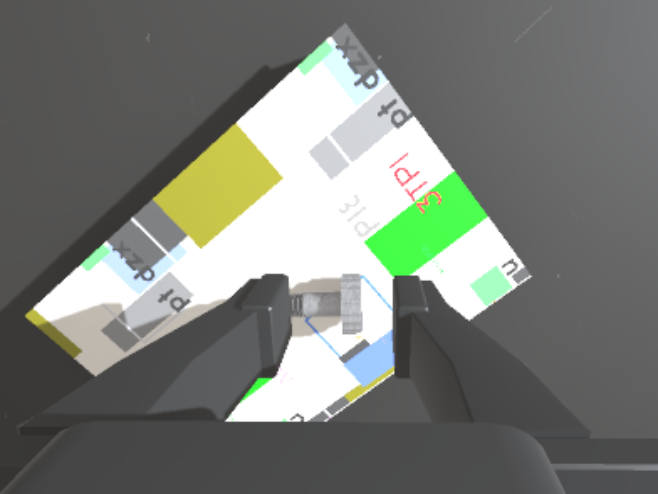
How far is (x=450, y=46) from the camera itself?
0.18 metres

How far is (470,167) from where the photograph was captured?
191mm

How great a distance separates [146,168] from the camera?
20.5 cm

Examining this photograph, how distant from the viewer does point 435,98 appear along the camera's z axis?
18.5cm

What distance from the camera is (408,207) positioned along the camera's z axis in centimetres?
17.5

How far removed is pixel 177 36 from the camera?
18.9 cm

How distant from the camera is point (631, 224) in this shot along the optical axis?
0.19 meters
